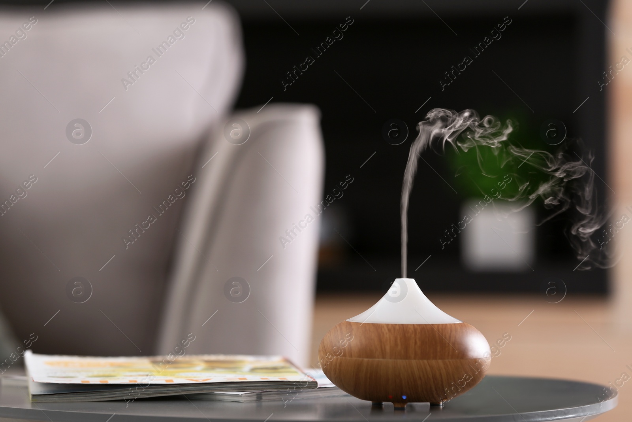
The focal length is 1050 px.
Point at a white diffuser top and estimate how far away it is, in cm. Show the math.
Location: (404, 307)
Opposite edges: (348, 319), (462, 321)
Span in the image = √((462 - 348)² + (321 - 319)²) = 114 px
Physical span ≈ 11.2 cm
Distance from the camera = focal length · physical span / span in the image = 1050 · 11.2 / 114 = 103.2 cm
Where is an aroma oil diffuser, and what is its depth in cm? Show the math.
Location: (404, 352)
Opposite edges: (319, 349), (489, 353)
Span in the image = √((489 - 319)² + (353 - 349)²) = 170 px
Physical span ≈ 16.3 cm
Distance from the camera = focal length · physical span / span in the image = 1050 · 16.3 / 170 = 100.7 cm
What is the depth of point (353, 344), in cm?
100.2
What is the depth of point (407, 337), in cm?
99.0
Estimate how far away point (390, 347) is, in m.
0.99
